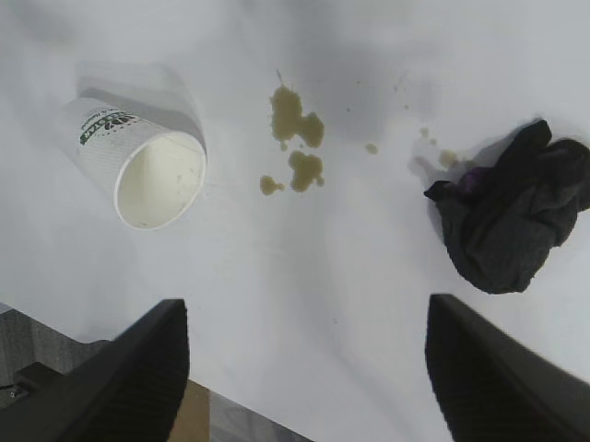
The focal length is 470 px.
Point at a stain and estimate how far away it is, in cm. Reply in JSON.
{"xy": [308, 168], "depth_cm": 35.3}
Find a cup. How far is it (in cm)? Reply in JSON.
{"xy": [148, 166], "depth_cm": 42.4}
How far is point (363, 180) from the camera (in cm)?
33.5
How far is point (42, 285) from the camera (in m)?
0.526
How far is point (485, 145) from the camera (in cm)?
29.3
